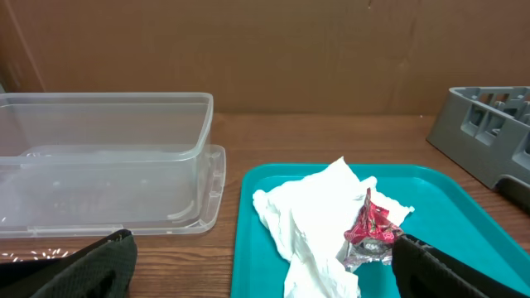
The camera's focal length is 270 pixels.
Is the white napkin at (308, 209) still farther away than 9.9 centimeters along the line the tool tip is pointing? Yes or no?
Yes.
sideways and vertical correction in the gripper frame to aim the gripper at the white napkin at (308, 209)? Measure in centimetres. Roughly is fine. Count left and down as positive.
(-5, 13)
